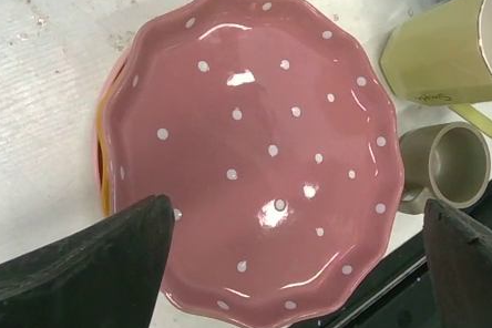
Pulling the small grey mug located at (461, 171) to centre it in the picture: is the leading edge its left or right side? left
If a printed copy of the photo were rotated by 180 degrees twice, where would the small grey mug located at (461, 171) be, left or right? right
